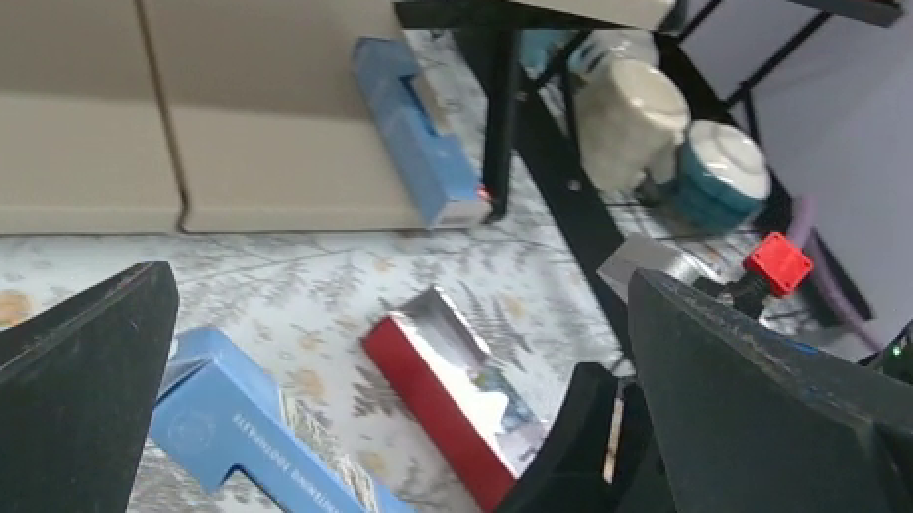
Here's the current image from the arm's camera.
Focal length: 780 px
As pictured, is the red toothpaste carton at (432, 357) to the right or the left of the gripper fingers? right
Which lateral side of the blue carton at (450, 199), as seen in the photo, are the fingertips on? left
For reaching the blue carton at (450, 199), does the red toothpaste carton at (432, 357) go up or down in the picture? up
